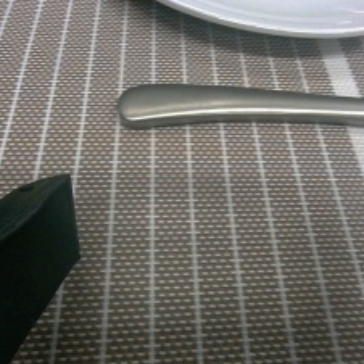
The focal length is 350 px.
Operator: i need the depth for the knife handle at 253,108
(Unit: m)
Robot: Somewhere near 0.133 meters.
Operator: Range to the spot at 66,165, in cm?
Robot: It's roughly 12.2 centimeters from the lens.
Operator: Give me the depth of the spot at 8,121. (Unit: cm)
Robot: Approximately 13.1 centimeters.
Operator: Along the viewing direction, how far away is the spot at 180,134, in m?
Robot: Maybe 0.130 meters.
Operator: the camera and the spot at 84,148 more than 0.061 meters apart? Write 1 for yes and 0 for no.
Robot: 1
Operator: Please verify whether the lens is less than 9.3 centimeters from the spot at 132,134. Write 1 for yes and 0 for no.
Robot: 0
